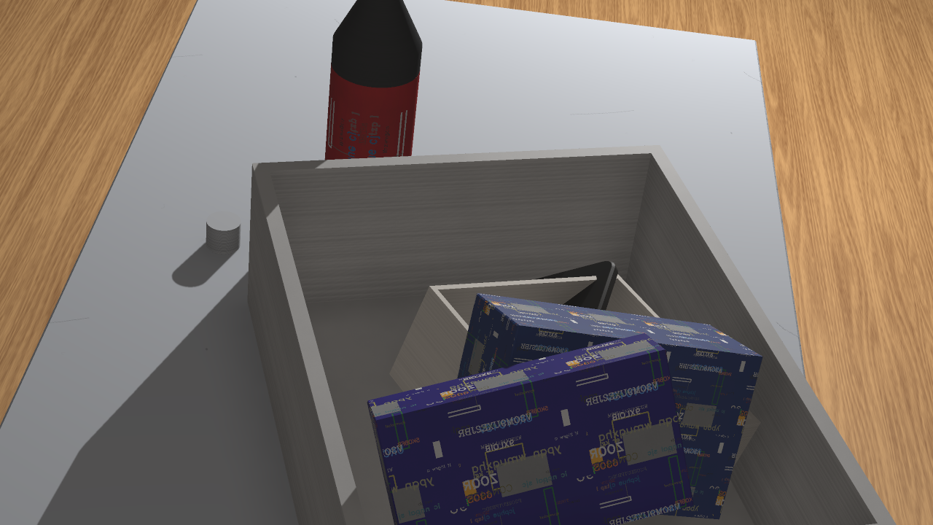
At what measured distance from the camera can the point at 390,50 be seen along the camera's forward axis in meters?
1.214

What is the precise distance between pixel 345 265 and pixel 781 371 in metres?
0.339

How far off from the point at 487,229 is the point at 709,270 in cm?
17.9

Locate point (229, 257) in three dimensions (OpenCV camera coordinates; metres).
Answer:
(-0.179, -0.004, 1.244)

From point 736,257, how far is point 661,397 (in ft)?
1.471

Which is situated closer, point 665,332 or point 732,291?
point 665,332

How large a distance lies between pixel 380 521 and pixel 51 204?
1472 mm

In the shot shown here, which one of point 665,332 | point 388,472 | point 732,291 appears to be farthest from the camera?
point 732,291

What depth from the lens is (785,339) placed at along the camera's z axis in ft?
4.046

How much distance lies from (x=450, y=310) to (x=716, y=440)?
17.8 centimetres

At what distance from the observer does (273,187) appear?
111.0 cm

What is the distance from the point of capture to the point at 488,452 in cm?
87.6

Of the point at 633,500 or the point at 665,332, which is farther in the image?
the point at 665,332

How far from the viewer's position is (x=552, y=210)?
1207 mm

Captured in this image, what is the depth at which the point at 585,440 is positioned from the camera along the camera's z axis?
88.4 centimetres

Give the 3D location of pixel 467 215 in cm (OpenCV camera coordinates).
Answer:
(0.1, -3.4, 119.1)

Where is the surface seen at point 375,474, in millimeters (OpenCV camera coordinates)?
(-59, 137, 1065)

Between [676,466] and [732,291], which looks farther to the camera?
[732,291]

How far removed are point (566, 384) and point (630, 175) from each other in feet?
1.180

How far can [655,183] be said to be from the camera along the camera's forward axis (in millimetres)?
1193

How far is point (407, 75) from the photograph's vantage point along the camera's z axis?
4.037 feet

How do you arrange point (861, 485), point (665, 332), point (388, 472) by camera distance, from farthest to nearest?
point (665, 332) > point (861, 485) > point (388, 472)

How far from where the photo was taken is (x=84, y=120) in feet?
8.422
